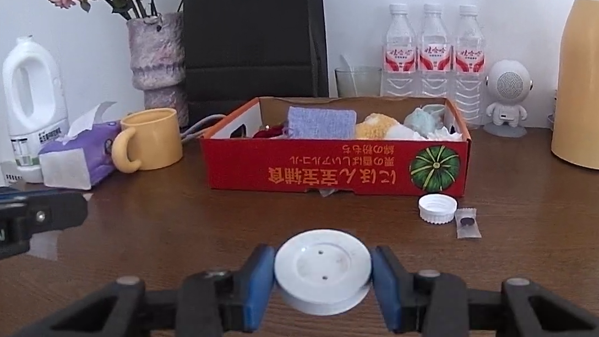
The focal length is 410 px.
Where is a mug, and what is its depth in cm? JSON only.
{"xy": [151, 135], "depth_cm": 58.7}
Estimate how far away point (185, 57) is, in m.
0.73
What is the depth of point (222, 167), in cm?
51.2
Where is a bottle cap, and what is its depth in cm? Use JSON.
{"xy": [322, 266], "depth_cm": 13.4}
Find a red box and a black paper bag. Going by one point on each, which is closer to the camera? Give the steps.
Red box: pixel (369, 167), depth ≈ 47.6 cm
Black paper bag: pixel (252, 20), depth ≈ 68.3 cm
Comparison: 47.6 < 68.3
Closer to the camera: red box
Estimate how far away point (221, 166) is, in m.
0.51
